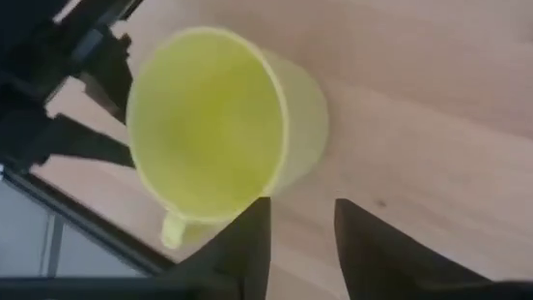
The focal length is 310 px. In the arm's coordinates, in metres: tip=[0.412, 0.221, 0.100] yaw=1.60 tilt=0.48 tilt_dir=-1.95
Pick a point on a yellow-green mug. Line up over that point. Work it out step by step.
Yellow-green mug: pixel (227, 117)
Spot straight below the gripper: (363, 160)
Offset right in the image ~ -0.085 m
Offset up in the image ~ 0.027 m
Image right, in the arm's axes = (cos(yaw), sin(yaw)) = (cos(1.60), sin(1.60)) = (-0.029, 1.000)
Image up, in the arm's axes = (-sin(yaw), cos(yaw)) = (-1.000, -0.029)
Move = offset right * image right + offset up * image up = -0.085 * (-0.029, 1.000) + 0.027 * (-1.000, -0.029) = (-0.025, -0.086) m
Goal = tip + move = (0.412, 0.221) + (-0.025, -0.086) = (0.387, 0.135) m
Length of the move = sqrt((-0.025)**2 + (-0.086)**2) = 0.090 m
Lined up before the move (within 0.02 m)? 0.090 >= 0.02, so no
